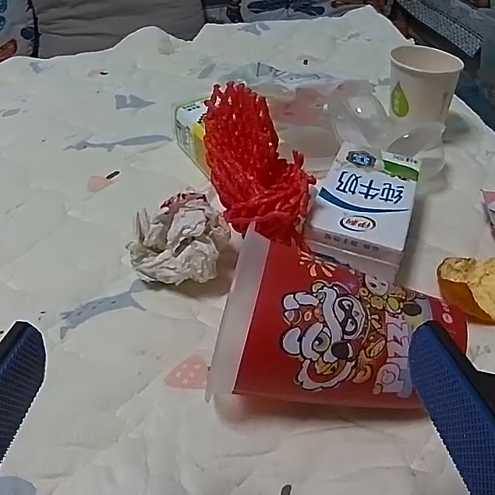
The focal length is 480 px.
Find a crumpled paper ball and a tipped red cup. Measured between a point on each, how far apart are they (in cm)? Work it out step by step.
Crumpled paper ball: at (178, 238), depth: about 28.4 cm
Tipped red cup: at (326, 343), depth: about 19.2 cm
Difference in the image plane: about 7.9 cm
Depth difference = 28.4 - 19.2 = 9.2 cm
Total distance = sqrt(difference in the image plane^2 + depth difference^2) = sqrt(7.9^2 + 9.2^2) = 12.1 cm
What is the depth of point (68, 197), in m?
0.391
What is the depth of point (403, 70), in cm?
38.5
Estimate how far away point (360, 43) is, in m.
0.648
